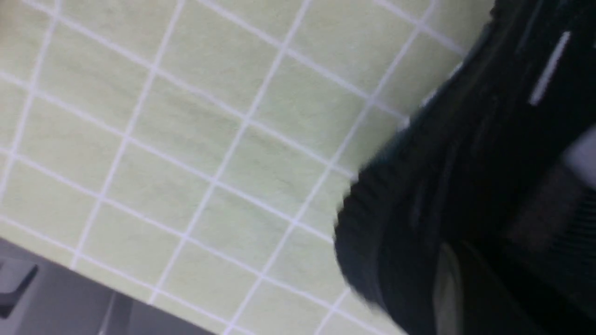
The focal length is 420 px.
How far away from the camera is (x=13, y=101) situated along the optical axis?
8.36 inches

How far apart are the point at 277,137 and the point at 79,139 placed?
10.2cm

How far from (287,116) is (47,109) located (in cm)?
12.1

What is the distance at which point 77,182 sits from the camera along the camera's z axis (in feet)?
0.750

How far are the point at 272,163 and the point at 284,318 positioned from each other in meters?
0.102

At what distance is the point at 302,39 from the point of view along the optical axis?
0.195 metres

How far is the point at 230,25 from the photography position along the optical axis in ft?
0.637

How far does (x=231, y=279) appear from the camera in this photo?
0.819ft

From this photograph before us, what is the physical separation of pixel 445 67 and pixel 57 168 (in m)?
0.205

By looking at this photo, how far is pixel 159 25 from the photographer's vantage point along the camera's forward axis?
0.641ft

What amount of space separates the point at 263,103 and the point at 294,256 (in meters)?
0.090

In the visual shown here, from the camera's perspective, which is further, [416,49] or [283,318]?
[283,318]

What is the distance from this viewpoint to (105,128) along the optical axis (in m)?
0.216

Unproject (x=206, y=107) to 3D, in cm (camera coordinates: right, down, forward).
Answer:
(-5.0, -3.4, 21.0)

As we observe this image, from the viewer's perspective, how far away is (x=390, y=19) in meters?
0.191

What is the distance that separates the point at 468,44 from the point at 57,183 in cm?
22.1

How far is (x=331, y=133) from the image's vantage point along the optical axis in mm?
212

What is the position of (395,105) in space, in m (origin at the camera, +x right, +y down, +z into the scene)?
(0.043, -0.034, 0.206)

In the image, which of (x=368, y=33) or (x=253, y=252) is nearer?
(x=368, y=33)

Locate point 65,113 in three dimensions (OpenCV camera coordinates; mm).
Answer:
(-121, -31, 214)
